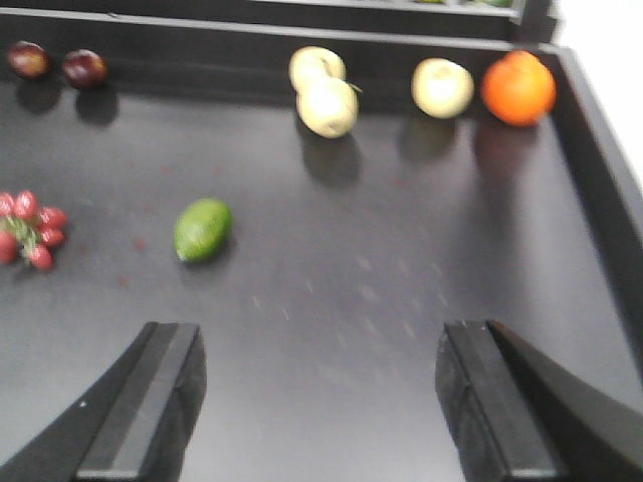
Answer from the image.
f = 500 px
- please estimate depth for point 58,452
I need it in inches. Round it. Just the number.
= 3
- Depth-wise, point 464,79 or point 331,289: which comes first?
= point 331,289
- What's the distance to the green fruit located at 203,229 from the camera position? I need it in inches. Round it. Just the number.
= 22
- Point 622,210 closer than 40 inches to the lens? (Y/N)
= Y.
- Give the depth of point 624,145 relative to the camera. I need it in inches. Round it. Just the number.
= 27
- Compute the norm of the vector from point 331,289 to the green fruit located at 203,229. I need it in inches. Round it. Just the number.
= 6
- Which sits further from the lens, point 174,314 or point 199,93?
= point 199,93
